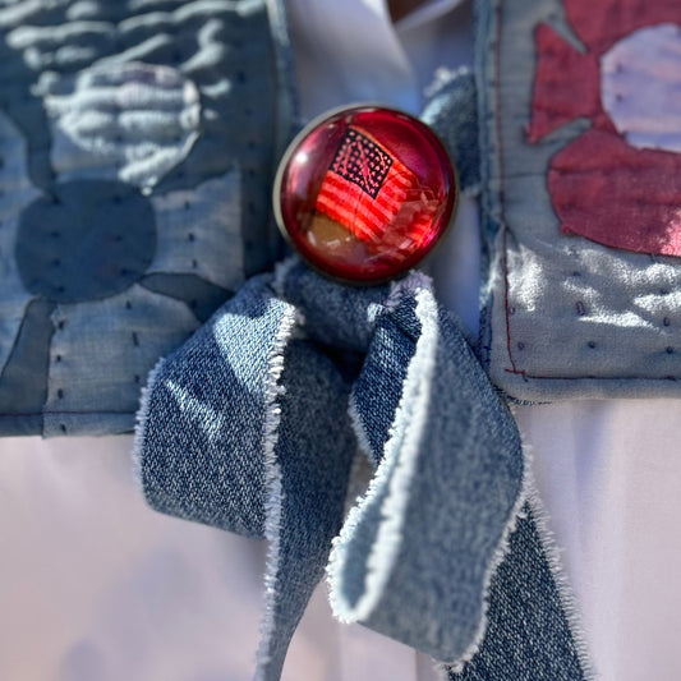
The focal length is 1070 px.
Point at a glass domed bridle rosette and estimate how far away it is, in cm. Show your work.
Pixel: (364, 193)
Edges: (280, 228), (449, 159)
Apparent size = √((449 - 280)² + (228 - 159)²) = 183 px
True size ≈ 3.9 cm
Distance from the camera = focal length · true size / apparent size = 1070 · 3.9 / 183 = 22.8 cm
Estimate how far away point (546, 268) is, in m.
0.231
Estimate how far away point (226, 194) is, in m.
0.251
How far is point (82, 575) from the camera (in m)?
0.245
